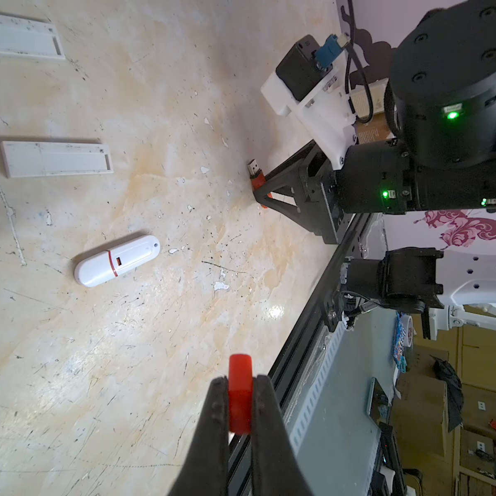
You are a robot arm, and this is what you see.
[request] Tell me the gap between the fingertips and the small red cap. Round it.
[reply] About 1 cm
